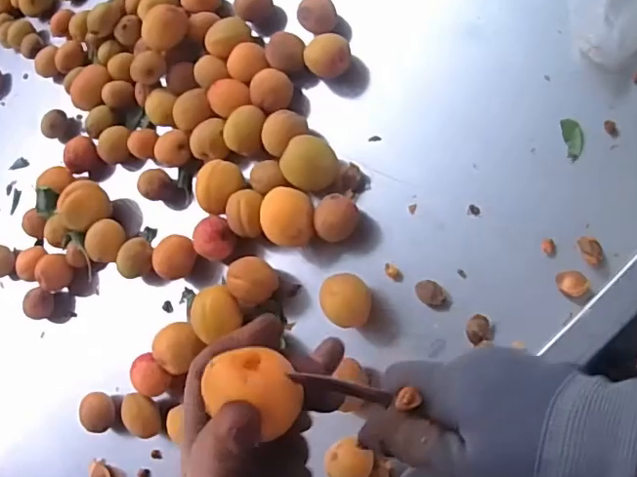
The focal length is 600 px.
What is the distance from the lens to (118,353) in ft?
1.761

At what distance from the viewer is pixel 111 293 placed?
0.562 metres

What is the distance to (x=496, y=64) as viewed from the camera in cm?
44.2

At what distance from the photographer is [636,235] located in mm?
369

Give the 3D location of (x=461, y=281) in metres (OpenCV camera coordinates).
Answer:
(0.100, 0.029, 0.412)

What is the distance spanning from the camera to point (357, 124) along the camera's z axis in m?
0.483

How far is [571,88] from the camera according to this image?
0.409m

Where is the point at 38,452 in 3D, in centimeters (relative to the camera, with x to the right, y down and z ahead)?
(-29.8, 21.7, 55.3)

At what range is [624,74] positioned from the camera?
1.292 ft

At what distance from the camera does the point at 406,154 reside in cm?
45.6

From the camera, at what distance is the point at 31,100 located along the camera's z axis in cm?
69.5
